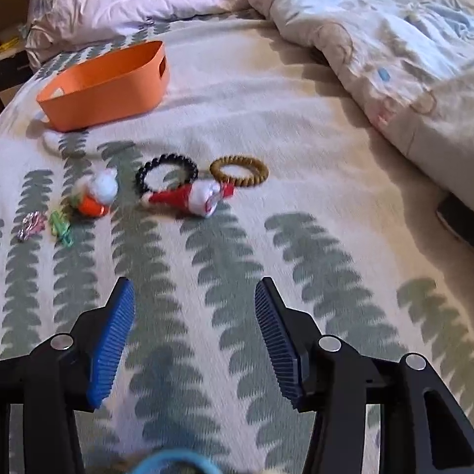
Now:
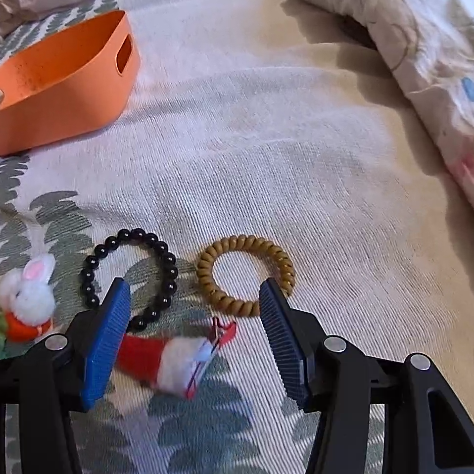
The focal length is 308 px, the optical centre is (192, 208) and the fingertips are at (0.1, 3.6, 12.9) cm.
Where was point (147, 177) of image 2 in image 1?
[179, 129]
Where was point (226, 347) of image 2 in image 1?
[228, 199]
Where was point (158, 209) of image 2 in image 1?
[186, 143]
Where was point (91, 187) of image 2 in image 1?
[141, 137]
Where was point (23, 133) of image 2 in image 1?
[85, 114]
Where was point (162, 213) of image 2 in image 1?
[188, 145]
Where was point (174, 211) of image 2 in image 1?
[196, 143]
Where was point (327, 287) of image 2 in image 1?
[288, 179]
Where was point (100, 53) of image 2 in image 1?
[150, 62]
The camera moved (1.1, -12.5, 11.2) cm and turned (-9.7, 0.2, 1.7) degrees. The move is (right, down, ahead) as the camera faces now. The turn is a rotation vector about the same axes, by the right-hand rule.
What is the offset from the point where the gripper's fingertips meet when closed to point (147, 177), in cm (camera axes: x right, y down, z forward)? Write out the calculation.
Same point in image 1: (179, 129)
Lens distortion: small
Corrected for the turn = (179, 129) rotated by (9.7, -0.2, -1.7) degrees = (174, 71)
Disparity in y = 71 - 177 = -106 px
Pixels from centre = 71 - 208 = -137 px
Depth = (focal length * move down - pixels from centre * move ahead) / disparity = (308 * (-12.5) - (-137) * 11.2) / (-106) = (-3850 - (-1534.4)) / (-106) = -2315.6 / (-106) = 21.8 cm
Right of the camera = (x - centre x) * depth / focal length = (147 - 192) * 21.8 / 308 = -3.2 cm
Down from the camera = (y - centre y) * depth / focal length = (177 - 208) * 21.8 / 308 = -2.2 cm
Offset = (right, down, depth) - fingertips = (-3.2, -2.2, 21.8) - (0.1, 3.6, 12.9) = (-3.3, -5.8, 8.9) cm
Between the fingers? no
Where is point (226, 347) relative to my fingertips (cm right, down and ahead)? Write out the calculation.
Same point in image 1: (228, 199)
Lens distortion: large, but it has little effect on this depth
Corrected for the turn = (228, 199) rotated by (9.7, -0.2, -1.7) degrees = (227, 145)
Disparity in y = 145 - 347 = -202 px
Pixels from centre = 145 - 208 = -63 px
Depth = (focal length * move down - pixels from centre * move ahead) / disparity = (308 * (-12.5) - (-63) * 11.2) / (-202) = (-3850 - (-705.6)) / (-202) = -3144.4 / (-202) = 15.6 cm
Right of the camera: about 1.8 cm
Down from the camera: about 7.6 cm
Offset = (right, down, depth) - fingertips = (1.8, 7.6, 15.6) - (0.1, 3.6, 12.9) = (1.7, 4.0, 2.7) cm
Between the fingers? no
